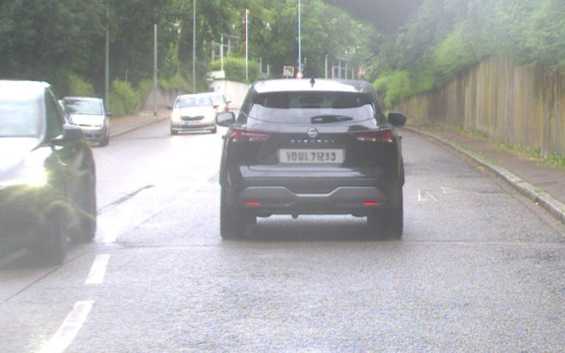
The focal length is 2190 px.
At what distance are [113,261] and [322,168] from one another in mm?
2544

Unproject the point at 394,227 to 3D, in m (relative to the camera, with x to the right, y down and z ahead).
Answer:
(1.08, 0.48, 21.09)

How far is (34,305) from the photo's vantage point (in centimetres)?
1603

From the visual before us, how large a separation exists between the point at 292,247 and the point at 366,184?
3.06 feet

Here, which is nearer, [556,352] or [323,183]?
[556,352]

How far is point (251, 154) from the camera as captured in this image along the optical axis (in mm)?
20712

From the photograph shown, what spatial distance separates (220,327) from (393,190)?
22.6 feet

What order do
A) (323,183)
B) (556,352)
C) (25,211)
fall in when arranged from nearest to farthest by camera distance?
(556,352)
(25,211)
(323,183)

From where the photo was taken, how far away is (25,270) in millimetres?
18936

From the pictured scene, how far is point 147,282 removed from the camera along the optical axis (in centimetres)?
1711

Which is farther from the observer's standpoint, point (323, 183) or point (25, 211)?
point (323, 183)

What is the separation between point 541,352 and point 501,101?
53.0 m

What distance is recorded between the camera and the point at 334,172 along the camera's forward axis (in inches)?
815

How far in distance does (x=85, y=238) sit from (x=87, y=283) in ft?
7.09

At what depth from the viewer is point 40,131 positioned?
2139cm

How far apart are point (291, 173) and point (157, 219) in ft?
16.2

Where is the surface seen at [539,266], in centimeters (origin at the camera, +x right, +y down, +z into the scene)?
(220, 77, 1877)

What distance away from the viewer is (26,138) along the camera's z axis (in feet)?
65.7

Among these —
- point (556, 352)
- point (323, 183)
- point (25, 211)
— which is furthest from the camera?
point (323, 183)

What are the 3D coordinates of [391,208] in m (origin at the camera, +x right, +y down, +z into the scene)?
(1.03, 0.30, 20.85)

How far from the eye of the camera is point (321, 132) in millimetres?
20823

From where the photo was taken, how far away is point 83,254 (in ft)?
63.9
